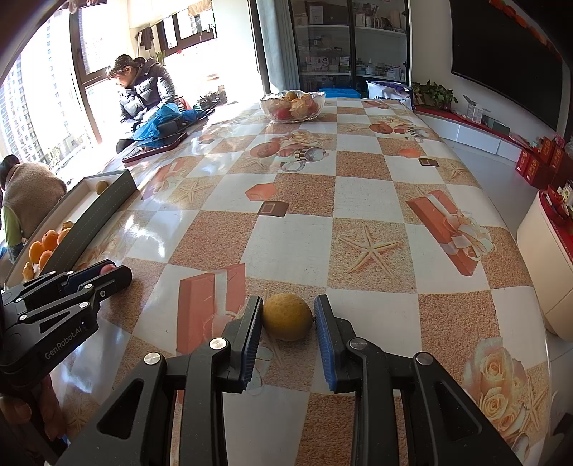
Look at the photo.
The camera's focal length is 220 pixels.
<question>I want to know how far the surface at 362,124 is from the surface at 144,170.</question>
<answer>roughly 15.5 inches</answer>
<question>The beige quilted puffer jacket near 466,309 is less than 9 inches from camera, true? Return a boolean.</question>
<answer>There isn't a beige quilted puffer jacket in this view.</answer>
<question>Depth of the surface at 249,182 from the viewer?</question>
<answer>roughly 9.0 inches</answer>
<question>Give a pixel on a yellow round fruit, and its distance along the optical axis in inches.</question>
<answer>287,317, 4.1 inches</answer>
